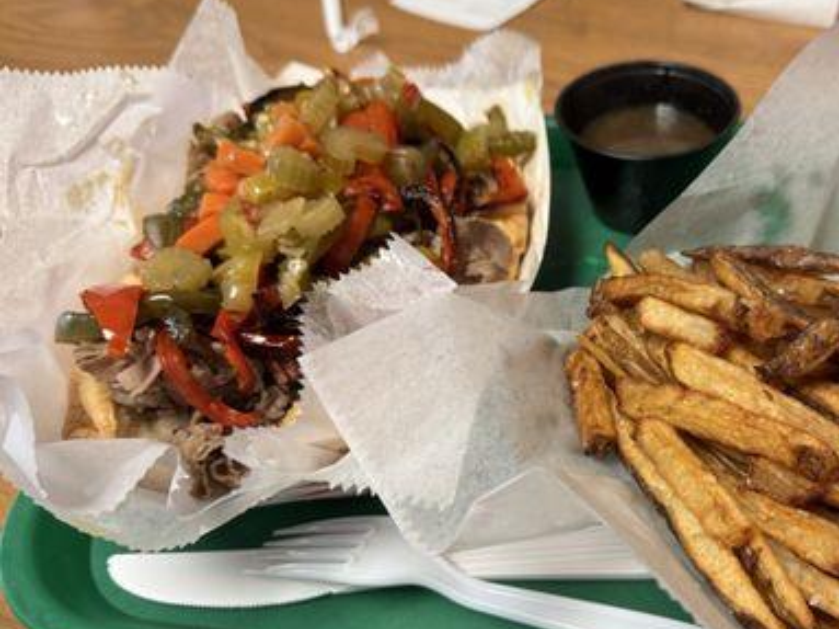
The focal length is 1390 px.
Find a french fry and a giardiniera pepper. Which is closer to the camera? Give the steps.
French fry: pixel (719, 566), depth ≈ 37.7 cm
Giardiniera pepper: pixel (196, 389), depth ≈ 45.4 cm
Depths: 37.7 < 45.4
Closer: french fry
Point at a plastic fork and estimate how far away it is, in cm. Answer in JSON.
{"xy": [502, 601], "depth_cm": 41.4}
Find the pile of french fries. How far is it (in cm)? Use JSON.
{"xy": [833, 452], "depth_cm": 38.9}
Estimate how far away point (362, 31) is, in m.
0.728
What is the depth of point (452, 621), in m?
0.421
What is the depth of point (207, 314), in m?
0.470
